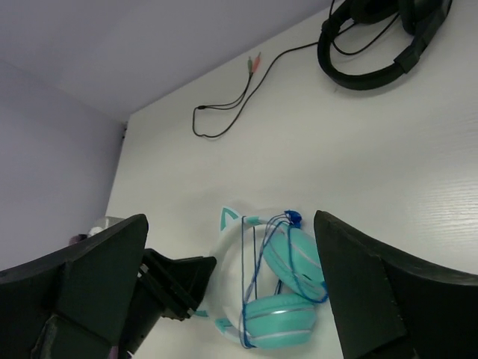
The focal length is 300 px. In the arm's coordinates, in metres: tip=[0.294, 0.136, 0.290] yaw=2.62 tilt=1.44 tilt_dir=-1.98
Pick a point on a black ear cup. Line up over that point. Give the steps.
Black ear cup: at (366, 11)
Spot straight below the gripper: (386, 290)
Gap right in the picture ≈ 0.080 m (measured in the arm's xy plane; from this camera angle, the point appears left of the landing spot)
Gap up in the picture ≈ 0.382 m
Picture right, in the arm's axes = (cos(yaw), sin(yaw)) = (cos(2.62), sin(2.62)) = (-0.867, 0.498)
Picture up, in the arm's axes = (-sin(yaw), cos(yaw)) = (-0.498, -0.867)
Move = gap right × picture right + gap up × picture up = 0.080 × (-0.867, 0.498) + 0.382 × (-0.498, -0.867) = (-0.260, -0.291) m
Target = tip + move = (0.294, 0.136) + (-0.260, -0.291) = (0.034, -0.155) m
Distance to move = √((-0.260)² + (-0.291)²) = 0.390 m
Already lined up (within 0.02 m)? 0.390 ≥ 0.02, so no
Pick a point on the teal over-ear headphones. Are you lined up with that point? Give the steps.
Teal over-ear headphones: at (276, 321)
Spot straight below the gripper: (386, 290)
Gap right in the picture ≈ -0.106 m
Gap up in the picture ≈ -0.029 m
Picture right, in the arm's axes = (cos(yaw), sin(yaw)) = (cos(2.62), sin(2.62)) = (-0.867, 0.498)
Picture up, in the arm's axes = (-sin(yaw), cos(yaw)) = (-0.498, -0.867)
Move = gap right × picture right + gap up × picture up = -0.106 × (-0.867, 0.498) + (-0.029) × (-0.498, -0.867) = (0.106, -0.028) m
Target = tip + move = (0.294, 0.136) + (0.106, -0.028) = (0.400, 0.108) m
Distance to move = √(0.106² + (-0.028)²) = 0.110 m
Lined up (within 0.02 m)? 0.110 ≥ 0.02, so no
